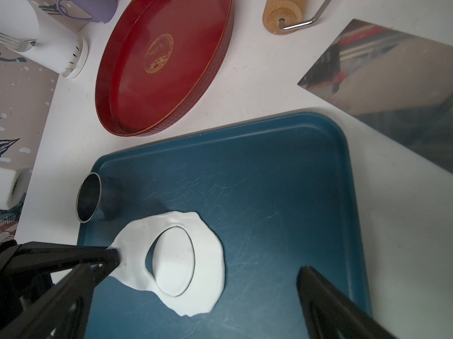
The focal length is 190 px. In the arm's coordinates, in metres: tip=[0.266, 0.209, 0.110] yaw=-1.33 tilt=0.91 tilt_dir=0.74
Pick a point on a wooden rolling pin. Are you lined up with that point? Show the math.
Wooden rolling pin: at (279, 11)
Going straight down, the gripper lands at: (260, 256)
Error right in the picture ~ 0.044 m
Error up in the picture ~ 0.217 m
Picture right, in the arm's axes = (cos(yaw), sin(yaw)) = (cos(-1.33), sin(-1.33)) = (0.238, -0.971)
Picture up, in the arm's axes = (-sin(yaw), cos(yaw)) = (0.971, 0.238)
Move = error right * picture right + error up * picture up = 0.044 * (0.238, -0.971) + 0.217 * (0.971, 0.238) = (0.221, 0.009) m
New position = tip + move = (0.266, 0.209) + (0.221, 0.009) = (0.487, 0.218) m
Distance to move = sqrt(0.221**2 + 0.009**2) = 0.221 m
Lined up (within 0.02 m)? 0.221 >= 0.02, so no
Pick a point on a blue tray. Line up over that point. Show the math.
Blue tray: at (262, 175)
Going straight down, the gripper lands at: (260, 256)
Error right in the picture ~ 0.007 m
Error up in the picture ~ 0.070 m
Picture right, in the arm's axes = (cos(yaw), sin(yaw)) = (cos(-1.33), sin(-1.33)) = (0.238, -0.971)
Picture up, in the arm's axes = (-sin(yaw), cos(yaw)) = (0.971, 0.238)
Move = error right * picture right + error up * picture up = 0.007 * (0.238, -0.971) + 0.070 * (0.971, 0.238) = (0.070, 0.010) m
New position = tip + move = (0.266, 0.209) + (0.070, 0.010) = (0.336, 0.219) m
Distance to move = sqrt(0.070**2 + 0.010**2) = 0.071 m
Lined up before moving (within 0.02 m)? 0.071 >= 0.02, so no
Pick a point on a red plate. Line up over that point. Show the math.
Red plate: at (169, 40)
Going straight down, the gripper lands at: (260, 256)
Error right in the picture ~ -0.129 m
Error up in the picture ~ 0.308 m
Picture right, in the arm's axes = (cos(yaw), sin(yaw)) = (cos(-1.33), sin(-1.33)) = (0.238, -0.971)
Picture up, in the arm's axes = (-sin(yaw), cos(yaw)) = (0.971, 0.238)
Move = error right * picture right + error up * picture up = -0.129 * (0.238, -0.971) + 0.308 * (0.971, 0.238) = (0.268, 0.199) m
New position = tip + move = (0.266, 0.209) + (0.268, 0.199) = (0.534, 0.408) m
Distance to move = sqrt(0.268**2 + 0.199**2) = 0.334 m
Lined up before moving (within 0.02 m)? 0.334 >= 0.02, so no
